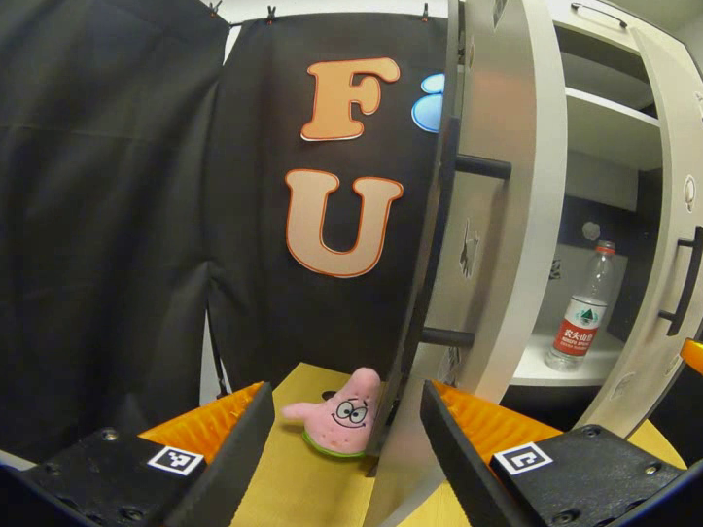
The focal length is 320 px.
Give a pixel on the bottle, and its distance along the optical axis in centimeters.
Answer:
[581,309], 35.4 centimeters

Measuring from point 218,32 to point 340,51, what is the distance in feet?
1.530

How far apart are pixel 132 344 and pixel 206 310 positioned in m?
0.240

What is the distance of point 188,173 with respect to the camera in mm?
701

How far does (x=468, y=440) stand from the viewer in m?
0.088

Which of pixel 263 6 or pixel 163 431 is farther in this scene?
pixel 263 6

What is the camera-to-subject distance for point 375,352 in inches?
33.53

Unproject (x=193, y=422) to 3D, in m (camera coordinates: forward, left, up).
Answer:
(0.097, 0.061, -0.073)

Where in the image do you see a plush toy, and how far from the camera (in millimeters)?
[342,414], 491 millimeters

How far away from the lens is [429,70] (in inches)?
28.00

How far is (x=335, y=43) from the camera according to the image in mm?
745

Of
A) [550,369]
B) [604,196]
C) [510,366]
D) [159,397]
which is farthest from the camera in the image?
[159,397]

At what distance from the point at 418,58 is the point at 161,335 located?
1122mm

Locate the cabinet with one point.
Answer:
(608, 120)

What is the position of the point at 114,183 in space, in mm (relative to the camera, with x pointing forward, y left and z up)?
(519, 526, 187)

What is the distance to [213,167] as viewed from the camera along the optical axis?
2.505 feet

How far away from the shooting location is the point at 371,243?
80.0 centimetres

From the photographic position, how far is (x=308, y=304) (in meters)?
0.852

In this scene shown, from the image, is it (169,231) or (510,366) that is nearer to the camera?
(510,366)

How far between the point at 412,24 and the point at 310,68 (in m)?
0.382
